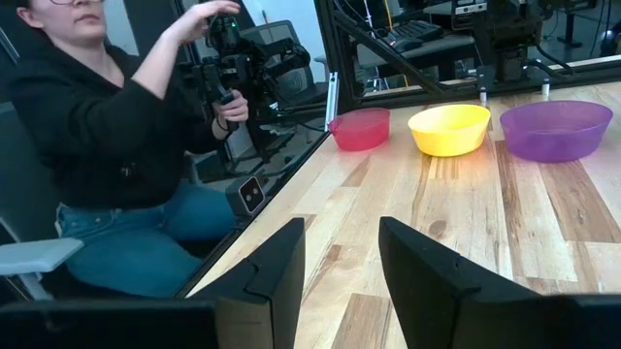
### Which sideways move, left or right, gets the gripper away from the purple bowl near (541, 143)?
Left.

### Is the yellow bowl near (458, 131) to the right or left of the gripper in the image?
Right.

